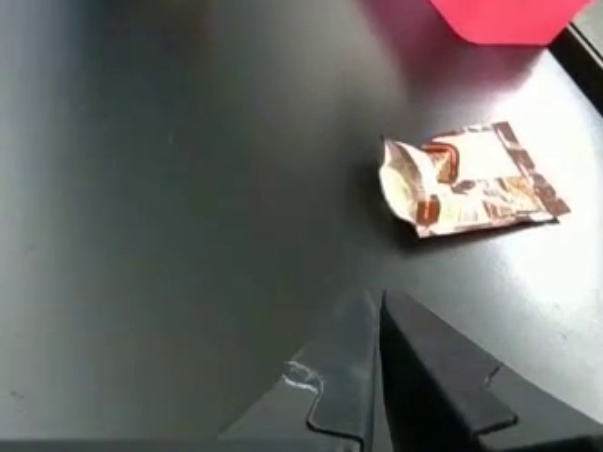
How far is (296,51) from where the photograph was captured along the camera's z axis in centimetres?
40.6

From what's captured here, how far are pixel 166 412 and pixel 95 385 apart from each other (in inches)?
1.15

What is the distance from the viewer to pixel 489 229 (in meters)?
0.35

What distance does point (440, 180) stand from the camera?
33.4cm

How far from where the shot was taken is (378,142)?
0.37 m

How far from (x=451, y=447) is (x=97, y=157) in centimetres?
27.0

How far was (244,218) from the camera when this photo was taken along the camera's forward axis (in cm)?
30.3

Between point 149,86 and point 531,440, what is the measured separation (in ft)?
1.06

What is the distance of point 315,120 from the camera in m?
0.37

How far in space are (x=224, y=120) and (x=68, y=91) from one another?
0.277 feet

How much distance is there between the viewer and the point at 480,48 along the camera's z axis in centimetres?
48.2

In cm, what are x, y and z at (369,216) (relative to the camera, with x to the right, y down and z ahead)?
(3.8, -0.5, 32.8)

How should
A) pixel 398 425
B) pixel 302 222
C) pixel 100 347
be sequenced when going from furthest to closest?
pixel 302 222 > pixel 100 347 > pixel 398 425

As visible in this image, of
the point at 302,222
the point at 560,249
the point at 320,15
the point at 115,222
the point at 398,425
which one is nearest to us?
the point at 398,425

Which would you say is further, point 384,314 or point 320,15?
point 320,15

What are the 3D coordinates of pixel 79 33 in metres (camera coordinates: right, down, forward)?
(-0.131, -0.114, 0.355)

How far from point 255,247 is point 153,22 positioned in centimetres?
18.1

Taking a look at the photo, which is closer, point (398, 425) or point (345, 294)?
point (398, 425)

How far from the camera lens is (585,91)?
0.49 metres

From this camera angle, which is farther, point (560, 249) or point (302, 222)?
point (560, 249)

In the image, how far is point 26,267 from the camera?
0.836ft

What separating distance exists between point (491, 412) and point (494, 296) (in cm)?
26.9

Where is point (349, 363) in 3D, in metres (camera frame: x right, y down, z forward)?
(0.006, 0.018, 0.075)
